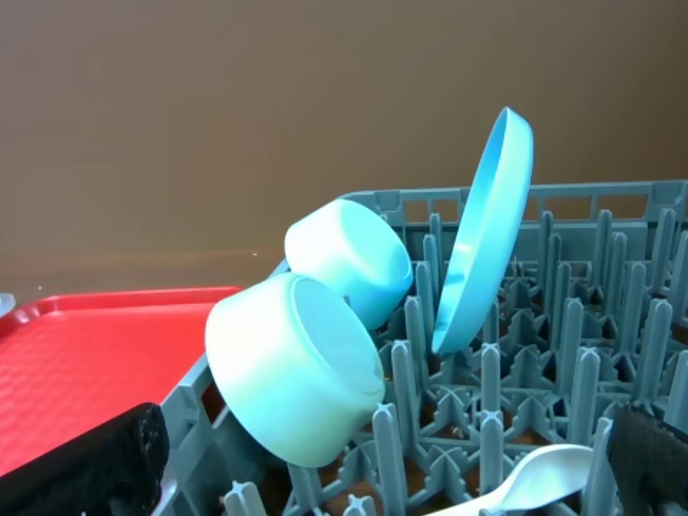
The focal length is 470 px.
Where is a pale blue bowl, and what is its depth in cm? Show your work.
Location: (493, 214)
Edges: (451, 351), (521, 118)
Size in the image = √((521 − 451)² + (351 − 118)²) = 243 px
Real size ≈ 15.2 cm
Depth = focal length × real size / size in the image = 470 × 15.2 / 243 = 29.4 cm
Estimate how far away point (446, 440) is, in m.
0.31
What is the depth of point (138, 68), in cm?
57.8
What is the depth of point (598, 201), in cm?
47.6
